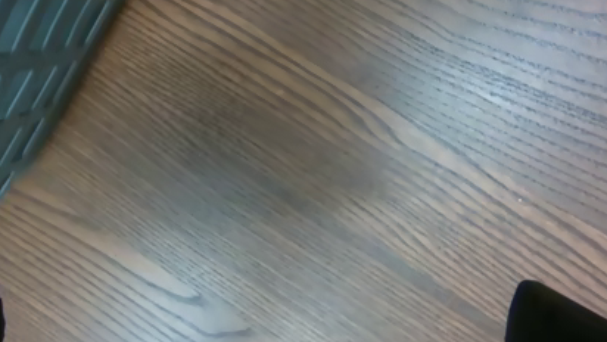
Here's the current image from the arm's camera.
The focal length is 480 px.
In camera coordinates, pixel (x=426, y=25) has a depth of 264 mm.
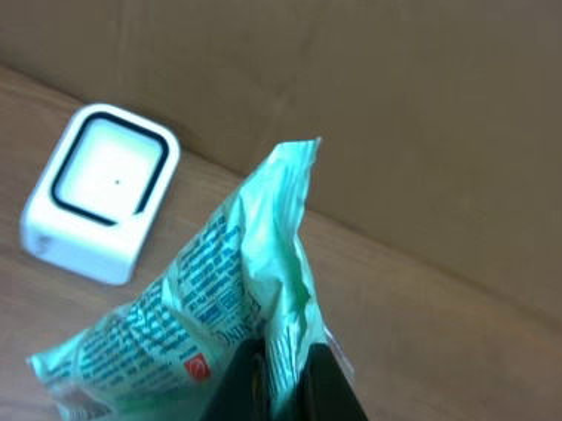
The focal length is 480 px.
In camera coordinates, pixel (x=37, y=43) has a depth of 446 mm.
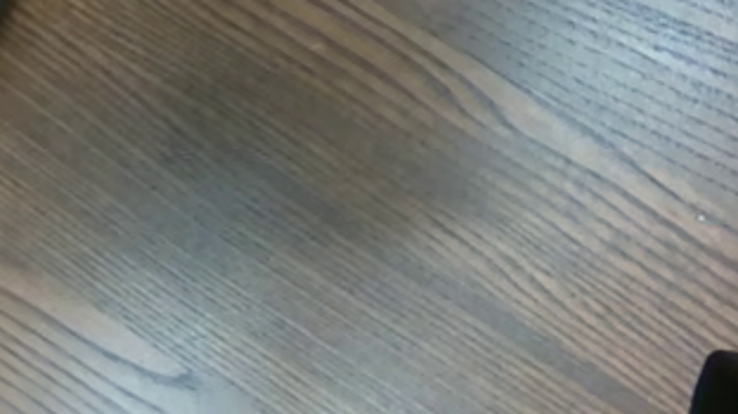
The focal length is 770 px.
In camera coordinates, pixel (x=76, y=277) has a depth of 302 mm.
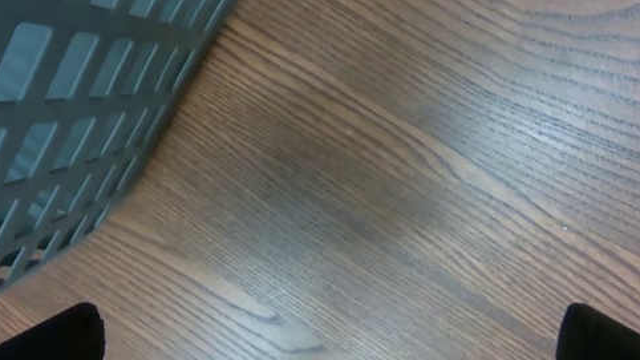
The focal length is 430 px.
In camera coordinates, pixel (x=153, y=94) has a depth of 252 mm.
